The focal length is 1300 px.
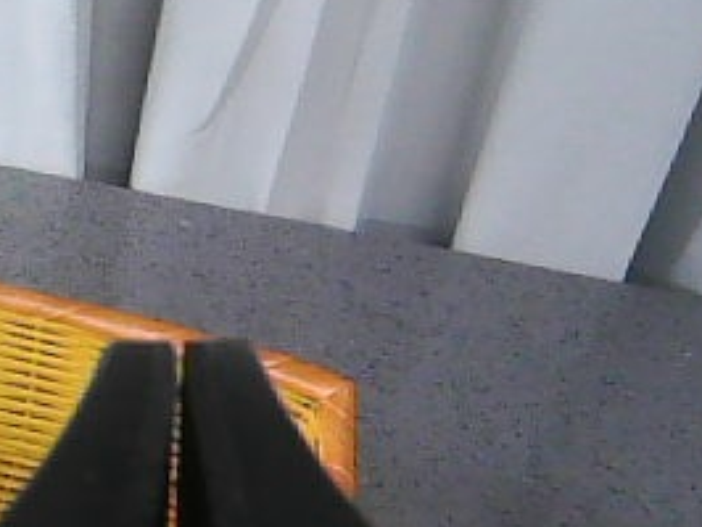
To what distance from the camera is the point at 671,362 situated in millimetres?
717

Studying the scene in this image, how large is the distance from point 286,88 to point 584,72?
148mm

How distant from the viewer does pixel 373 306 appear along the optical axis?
27.23 inches

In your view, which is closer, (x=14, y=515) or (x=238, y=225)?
(x=14, y=515)

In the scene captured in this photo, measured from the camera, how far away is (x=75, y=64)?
0.660 metres

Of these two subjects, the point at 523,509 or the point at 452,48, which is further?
the point at 452,48

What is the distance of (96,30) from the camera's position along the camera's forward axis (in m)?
0.667

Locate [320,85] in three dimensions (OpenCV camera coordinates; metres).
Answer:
(-0.015, -0.092, 0.673)

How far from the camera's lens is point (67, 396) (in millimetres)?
547

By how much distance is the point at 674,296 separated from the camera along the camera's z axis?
29.89 inches

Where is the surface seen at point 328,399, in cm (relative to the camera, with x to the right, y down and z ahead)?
(-1.0, 5.6, 55.2)

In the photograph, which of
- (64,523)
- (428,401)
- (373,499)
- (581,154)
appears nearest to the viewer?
(64,523)

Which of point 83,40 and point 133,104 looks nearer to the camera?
point 83,40

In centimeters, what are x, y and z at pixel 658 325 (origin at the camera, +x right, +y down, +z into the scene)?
(16.3, 3.1, 73.8)

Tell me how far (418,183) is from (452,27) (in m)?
0.104

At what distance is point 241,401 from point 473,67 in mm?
615

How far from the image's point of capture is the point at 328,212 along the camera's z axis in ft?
2.421

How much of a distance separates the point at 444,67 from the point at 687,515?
0.246 metres

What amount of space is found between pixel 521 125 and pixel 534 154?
20mm

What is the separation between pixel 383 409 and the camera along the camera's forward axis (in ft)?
2.098

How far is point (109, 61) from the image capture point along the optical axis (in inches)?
26.90

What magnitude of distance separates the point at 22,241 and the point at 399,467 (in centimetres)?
22.2

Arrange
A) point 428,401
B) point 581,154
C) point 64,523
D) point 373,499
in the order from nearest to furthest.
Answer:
point 64,523 < point 373,499 < point 428,401 < point 581,154
